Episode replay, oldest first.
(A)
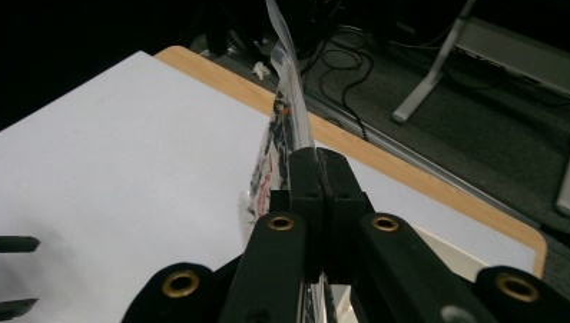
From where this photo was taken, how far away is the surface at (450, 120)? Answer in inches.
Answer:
around 57 inches
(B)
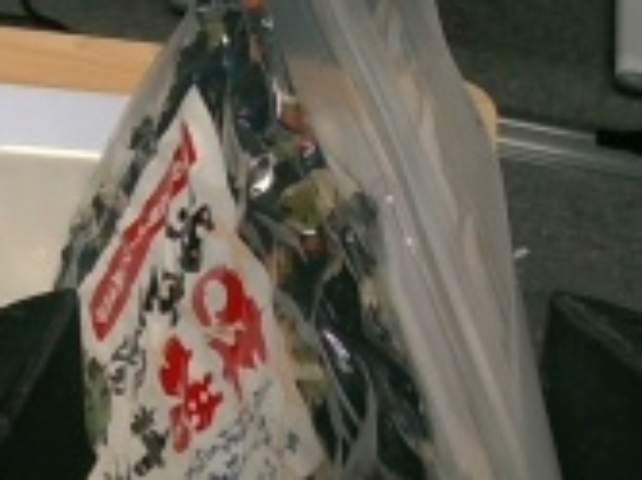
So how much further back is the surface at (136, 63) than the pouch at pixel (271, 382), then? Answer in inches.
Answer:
around 11 inches
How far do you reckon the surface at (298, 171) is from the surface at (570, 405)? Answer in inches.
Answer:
around 3 inches
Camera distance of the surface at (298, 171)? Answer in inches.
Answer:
around 7 inches
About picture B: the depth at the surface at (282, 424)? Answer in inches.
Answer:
around 6 inches
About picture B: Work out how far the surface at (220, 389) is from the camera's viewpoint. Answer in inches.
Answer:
around 7 inches
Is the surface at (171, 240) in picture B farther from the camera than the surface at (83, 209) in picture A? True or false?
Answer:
false
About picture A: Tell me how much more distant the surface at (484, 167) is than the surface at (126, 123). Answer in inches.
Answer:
around 30 inches
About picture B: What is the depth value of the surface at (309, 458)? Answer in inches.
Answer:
around 6 inches
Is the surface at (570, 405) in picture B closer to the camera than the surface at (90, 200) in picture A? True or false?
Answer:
true
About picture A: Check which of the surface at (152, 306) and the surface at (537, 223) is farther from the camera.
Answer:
the surface at (537, 223)
